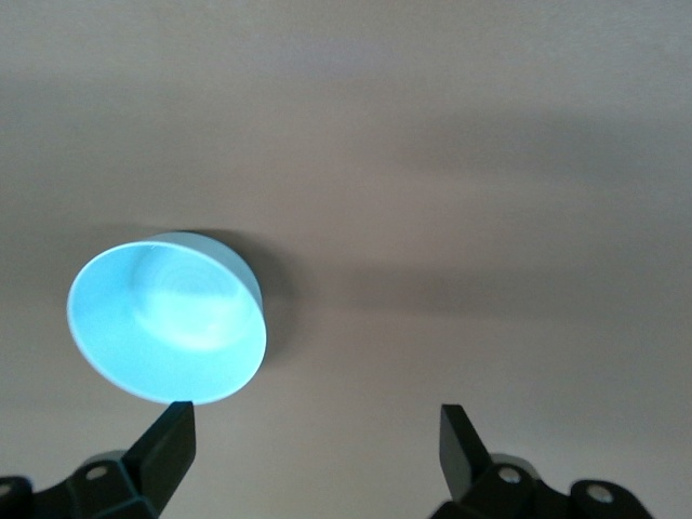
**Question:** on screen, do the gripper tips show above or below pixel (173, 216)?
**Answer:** In the image, the gripper tips are below pixel (173, 216).

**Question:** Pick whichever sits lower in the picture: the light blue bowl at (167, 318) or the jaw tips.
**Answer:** In the picture, the jaw tips appear lower than the light blue bowl at (167, 318).

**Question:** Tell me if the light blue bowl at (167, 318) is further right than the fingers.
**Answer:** no

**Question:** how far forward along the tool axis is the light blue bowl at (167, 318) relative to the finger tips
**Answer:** 14.0 cm in the pointing direction.

